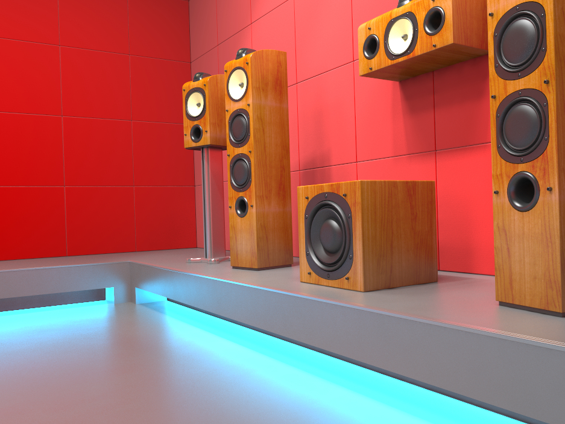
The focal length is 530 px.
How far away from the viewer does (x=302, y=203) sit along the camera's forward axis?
198 cm

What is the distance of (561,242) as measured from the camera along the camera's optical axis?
1238 millimetres

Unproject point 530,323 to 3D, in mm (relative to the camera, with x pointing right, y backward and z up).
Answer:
(552, -1190, -248)

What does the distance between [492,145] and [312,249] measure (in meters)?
0.76

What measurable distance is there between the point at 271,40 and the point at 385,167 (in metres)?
1.30

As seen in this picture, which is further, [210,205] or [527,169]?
[210,205]

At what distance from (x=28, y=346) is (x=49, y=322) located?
0.52m

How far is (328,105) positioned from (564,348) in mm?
2042

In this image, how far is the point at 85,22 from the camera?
3.90 meters

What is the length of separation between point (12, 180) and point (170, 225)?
117cm

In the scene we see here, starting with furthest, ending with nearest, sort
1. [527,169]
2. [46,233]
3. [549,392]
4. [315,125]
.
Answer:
[46,233]
[315,125]
[527,169]
[549,392]

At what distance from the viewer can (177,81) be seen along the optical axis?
427 cm

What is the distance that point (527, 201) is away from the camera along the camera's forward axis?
1355 millimetres

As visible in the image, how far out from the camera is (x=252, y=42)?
137 inches

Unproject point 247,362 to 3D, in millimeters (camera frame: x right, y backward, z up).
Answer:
(-121, -1839, -520)

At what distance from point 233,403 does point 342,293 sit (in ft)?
1.61

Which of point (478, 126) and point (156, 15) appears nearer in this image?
point (478, 126)

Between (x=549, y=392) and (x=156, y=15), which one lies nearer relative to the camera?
(x=549, y=392)

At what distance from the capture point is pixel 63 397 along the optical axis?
5.03 feet

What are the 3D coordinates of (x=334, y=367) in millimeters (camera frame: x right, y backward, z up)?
(172, -1752, -511)

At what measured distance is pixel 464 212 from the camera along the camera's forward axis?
6.95 feet

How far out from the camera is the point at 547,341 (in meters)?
1.02

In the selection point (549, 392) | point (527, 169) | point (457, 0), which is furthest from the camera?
point (457, 0)
